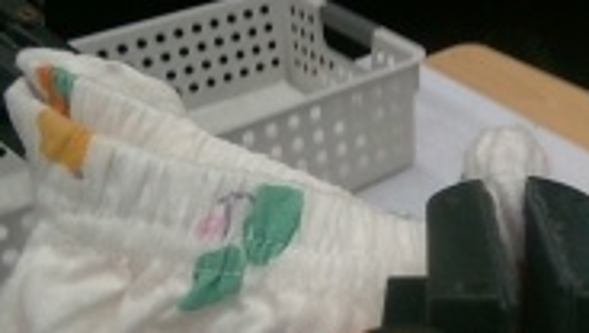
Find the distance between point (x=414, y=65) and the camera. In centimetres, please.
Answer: About 45.0 centimetres
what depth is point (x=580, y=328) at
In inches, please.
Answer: About 2.8 inches
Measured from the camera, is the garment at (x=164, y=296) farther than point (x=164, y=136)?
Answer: No
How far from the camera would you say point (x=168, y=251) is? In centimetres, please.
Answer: About 14.5 centimetres
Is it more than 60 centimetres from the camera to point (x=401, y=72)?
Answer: No
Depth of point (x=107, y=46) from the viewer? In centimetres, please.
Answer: About 56.8 centimetres
